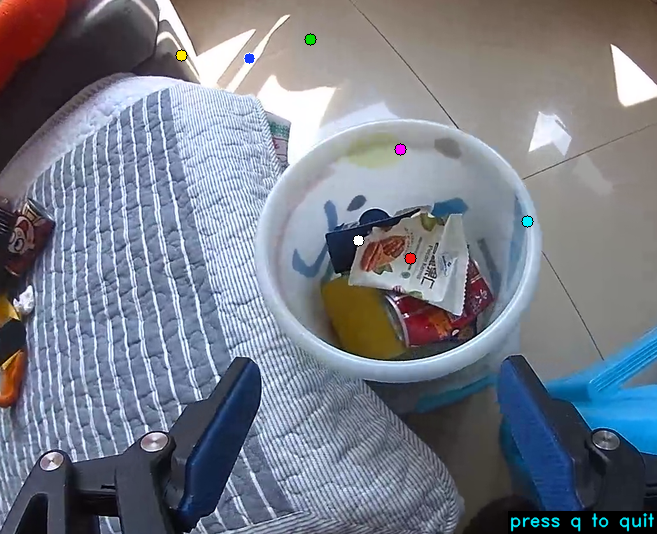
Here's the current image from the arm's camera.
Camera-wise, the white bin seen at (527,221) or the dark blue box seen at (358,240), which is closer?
the white bin

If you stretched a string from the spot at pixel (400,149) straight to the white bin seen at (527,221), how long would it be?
Roughly 4.6 inches.

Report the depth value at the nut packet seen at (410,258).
Looks like 12.3 inches.

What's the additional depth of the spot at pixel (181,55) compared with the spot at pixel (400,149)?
13.4 inches more distance.

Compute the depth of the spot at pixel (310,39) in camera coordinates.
33.3 inches from the camera.

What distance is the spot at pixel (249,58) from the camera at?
Around 34.4 inches.

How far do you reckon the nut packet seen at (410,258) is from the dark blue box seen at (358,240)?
Looks like 2.0 inches.

